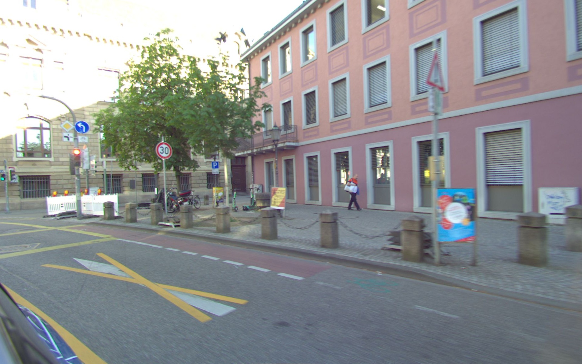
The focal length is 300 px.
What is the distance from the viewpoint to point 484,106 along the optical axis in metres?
9.95

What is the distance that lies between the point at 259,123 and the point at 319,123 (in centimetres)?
671

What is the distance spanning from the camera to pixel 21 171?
79.8 feet

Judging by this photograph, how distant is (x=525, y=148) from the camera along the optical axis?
9111 millimetres

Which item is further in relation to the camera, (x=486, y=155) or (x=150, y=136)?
(x=150, y=136)

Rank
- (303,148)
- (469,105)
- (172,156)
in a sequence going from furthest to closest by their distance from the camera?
(303,148) > (172,156) > (469,105)

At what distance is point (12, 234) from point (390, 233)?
43.1ft

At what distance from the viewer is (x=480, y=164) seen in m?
10.1

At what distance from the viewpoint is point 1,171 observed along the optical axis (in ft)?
77.6

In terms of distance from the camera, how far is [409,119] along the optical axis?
1223 cm

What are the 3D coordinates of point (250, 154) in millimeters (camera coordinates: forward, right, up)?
(21901, -2600, 1838)

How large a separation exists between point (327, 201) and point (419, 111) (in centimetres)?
664

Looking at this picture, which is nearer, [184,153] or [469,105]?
[469,105]

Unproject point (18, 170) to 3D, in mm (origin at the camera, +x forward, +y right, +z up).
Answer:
(24375, -21602, 853)

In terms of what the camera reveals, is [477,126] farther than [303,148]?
No

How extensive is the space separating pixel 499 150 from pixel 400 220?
12.5ft

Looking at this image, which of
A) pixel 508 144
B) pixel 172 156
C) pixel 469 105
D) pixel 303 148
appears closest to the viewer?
pixel 508 144

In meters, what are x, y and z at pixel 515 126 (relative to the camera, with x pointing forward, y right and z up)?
(9.27, 7.01, 1.64)

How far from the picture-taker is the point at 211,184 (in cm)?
3435

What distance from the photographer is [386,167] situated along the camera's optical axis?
604 inches

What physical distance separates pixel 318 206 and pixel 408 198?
18.5 feet

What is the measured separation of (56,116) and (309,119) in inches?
887

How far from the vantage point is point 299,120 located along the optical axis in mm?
18373
